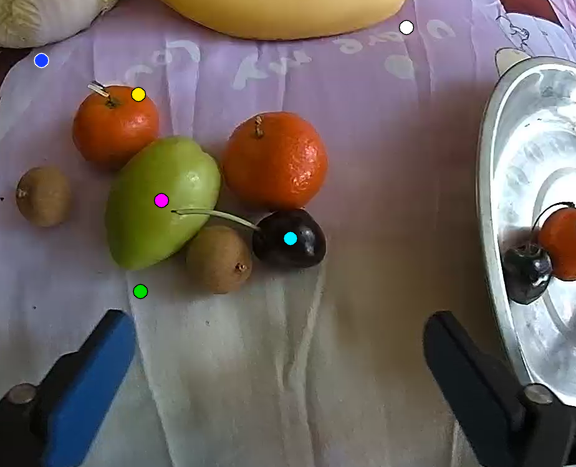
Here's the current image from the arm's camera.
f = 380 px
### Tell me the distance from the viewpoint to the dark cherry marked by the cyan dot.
Maybe 13.9 cm.

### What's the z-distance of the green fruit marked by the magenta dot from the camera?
Roughly 12.5 cm from the viewpoint.

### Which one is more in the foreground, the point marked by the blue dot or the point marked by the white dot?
The point marked by the blue dot, by the look of it.

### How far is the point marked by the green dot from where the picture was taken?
14.3 cm.

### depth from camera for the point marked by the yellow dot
I'd say 14.5 cm.

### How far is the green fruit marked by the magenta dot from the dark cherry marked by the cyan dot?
About 4.8 cm, straight-line.

